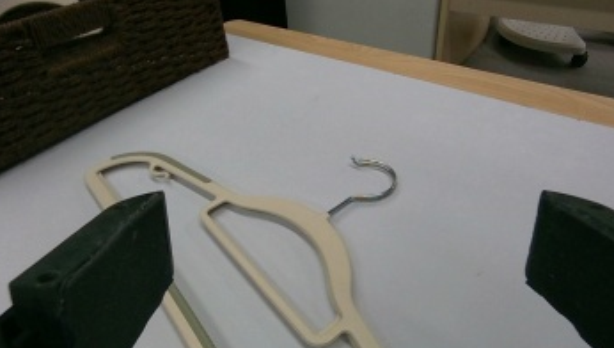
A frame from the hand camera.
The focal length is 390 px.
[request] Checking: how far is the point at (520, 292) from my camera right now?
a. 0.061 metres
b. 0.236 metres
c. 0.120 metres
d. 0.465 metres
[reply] b.
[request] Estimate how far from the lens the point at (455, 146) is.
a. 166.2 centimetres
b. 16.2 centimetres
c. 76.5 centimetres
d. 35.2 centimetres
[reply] d.
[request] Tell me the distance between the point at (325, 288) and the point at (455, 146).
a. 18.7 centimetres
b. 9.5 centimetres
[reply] a.
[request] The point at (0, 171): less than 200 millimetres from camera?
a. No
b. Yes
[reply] a.
